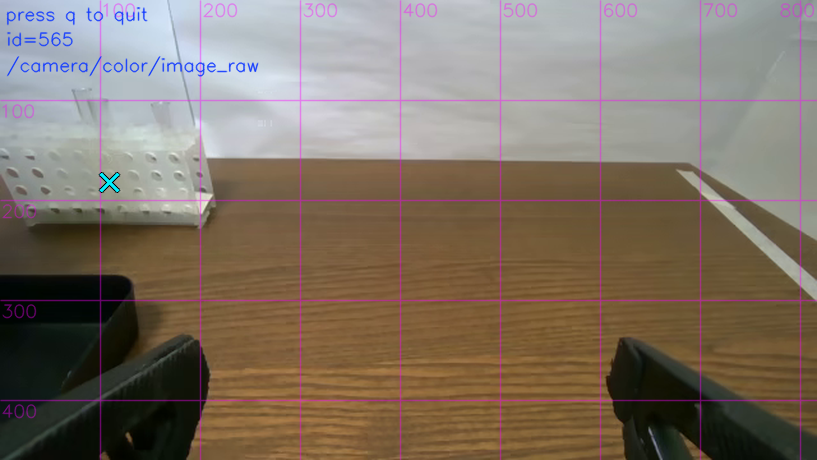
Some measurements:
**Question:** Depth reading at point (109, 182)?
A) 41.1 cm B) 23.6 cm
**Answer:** A) 41.1 cm

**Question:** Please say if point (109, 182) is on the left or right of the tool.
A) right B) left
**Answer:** B) left

